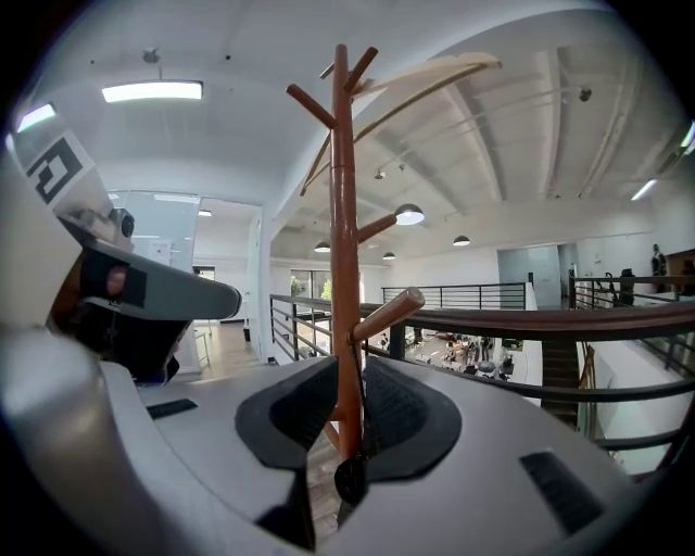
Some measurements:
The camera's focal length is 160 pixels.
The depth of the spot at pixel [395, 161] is 2.56 m.
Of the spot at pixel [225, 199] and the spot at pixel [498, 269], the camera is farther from the spot at pixel [498, 269].
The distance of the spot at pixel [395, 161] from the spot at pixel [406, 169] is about 0.39 m.
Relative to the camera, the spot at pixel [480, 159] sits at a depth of 2.26 m.
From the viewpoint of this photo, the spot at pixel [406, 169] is 2.82 m away.
